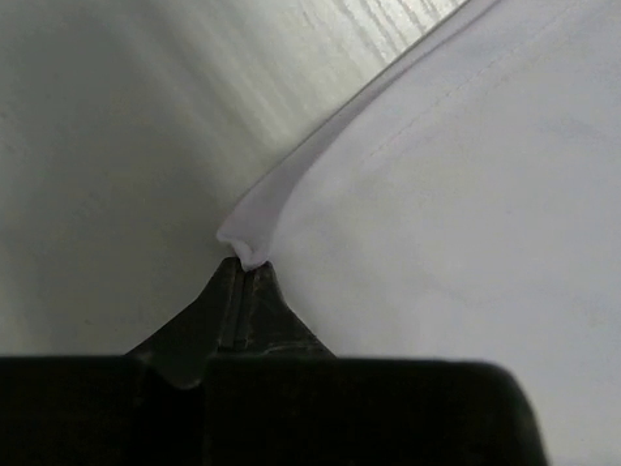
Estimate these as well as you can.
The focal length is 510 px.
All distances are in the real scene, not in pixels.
* **pixel (13, 302) to pixel (264, 264) dist:** 80 mm
* **measured depth of pixel (13, 302):** 151 mm
* **pixel (264, 264) vs pixel (462, 353) farther:** Pixel (462, 353)
* **pixel (123, 340) depth value:** 163 mm
* **est. distance pixel (136, 3) to pixel (462, 353):** 152 mm
* **distant one of pixel (136, 3), pixel (22, 244):** Pixel (22, 244)
